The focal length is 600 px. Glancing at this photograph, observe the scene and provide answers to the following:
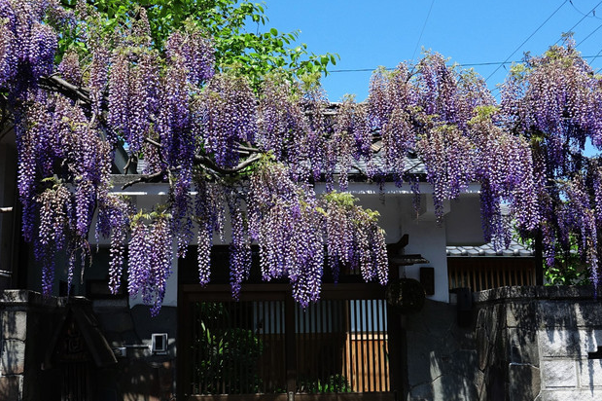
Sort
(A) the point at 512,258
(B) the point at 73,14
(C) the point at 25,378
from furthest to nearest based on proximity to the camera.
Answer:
(A) the point at 512,258
(B) the point at 73,14
(C) the point at 25,378

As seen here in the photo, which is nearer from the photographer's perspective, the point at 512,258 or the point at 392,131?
the point at 392,131

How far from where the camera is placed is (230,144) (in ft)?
15.9

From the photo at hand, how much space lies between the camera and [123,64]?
464 centimetres

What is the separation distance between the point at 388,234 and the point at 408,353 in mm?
1182

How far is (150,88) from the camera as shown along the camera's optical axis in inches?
182

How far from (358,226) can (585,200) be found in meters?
1.94

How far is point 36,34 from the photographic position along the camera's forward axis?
15.1 ft

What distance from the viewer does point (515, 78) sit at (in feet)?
17.8

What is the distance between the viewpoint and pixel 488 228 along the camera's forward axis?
5.25m

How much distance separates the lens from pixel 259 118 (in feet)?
16.6

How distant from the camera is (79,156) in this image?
459 cm

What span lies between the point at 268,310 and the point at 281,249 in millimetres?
1304

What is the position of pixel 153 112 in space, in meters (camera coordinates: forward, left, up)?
(4.65, 1.14, 0.68)

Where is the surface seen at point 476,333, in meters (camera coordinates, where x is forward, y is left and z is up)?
(5.74, -1.66, -1.26)

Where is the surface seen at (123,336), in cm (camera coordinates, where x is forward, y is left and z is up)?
(548, 165, -125)

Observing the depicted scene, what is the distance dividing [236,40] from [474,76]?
5.59 m

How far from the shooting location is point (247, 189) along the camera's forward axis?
5.11 metres

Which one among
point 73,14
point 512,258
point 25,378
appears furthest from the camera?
point 512,258

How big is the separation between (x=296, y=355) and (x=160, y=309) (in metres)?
1.37

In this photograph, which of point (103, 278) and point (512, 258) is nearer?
point (103, 278)

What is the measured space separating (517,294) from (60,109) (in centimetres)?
402

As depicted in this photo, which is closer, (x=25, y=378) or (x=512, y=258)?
(x=25, y=378)
